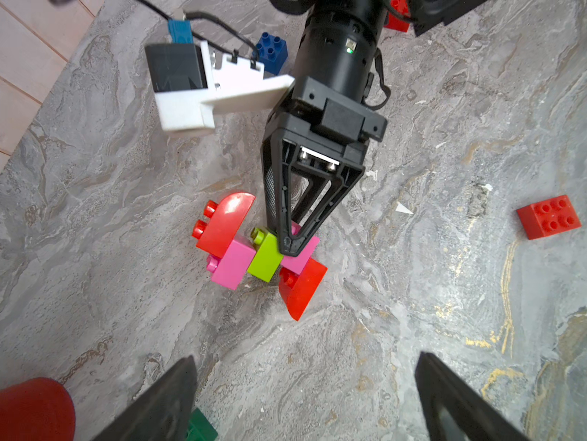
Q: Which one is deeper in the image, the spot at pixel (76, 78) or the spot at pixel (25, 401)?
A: The spot at pixel (76, 78).
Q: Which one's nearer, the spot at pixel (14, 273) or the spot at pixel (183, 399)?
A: The spot at pixel (183, 399).
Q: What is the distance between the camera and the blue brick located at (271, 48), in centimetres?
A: 29.9 cm.
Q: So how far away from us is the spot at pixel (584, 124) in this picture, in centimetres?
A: 25.6 cm.
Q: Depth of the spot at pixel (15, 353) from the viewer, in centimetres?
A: 28.4 cm.
